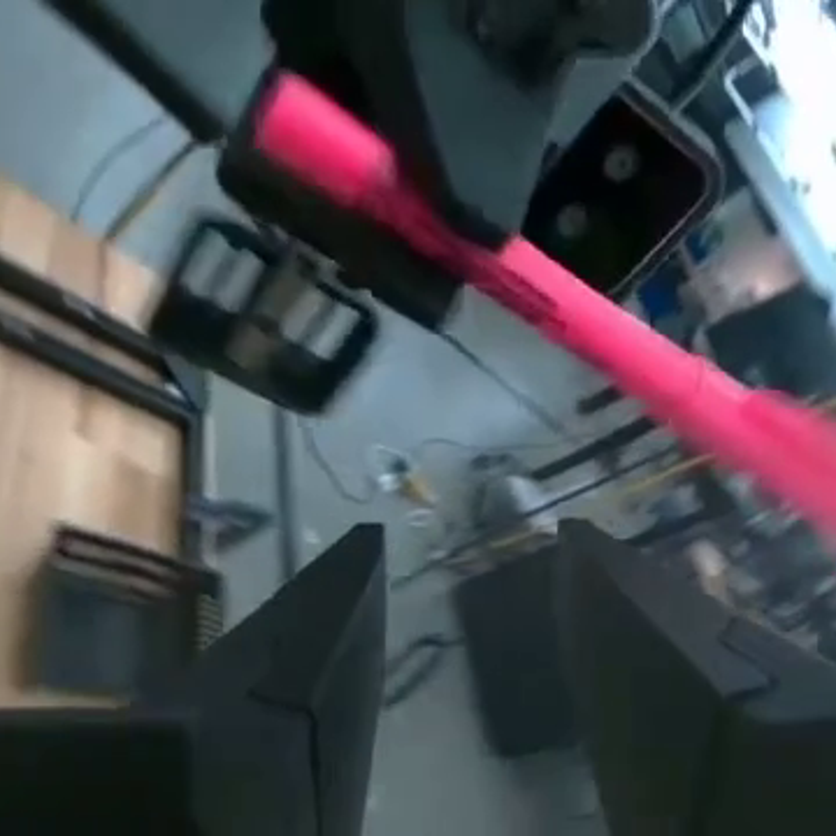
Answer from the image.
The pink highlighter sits 4 cm from the gripper's fingertips.
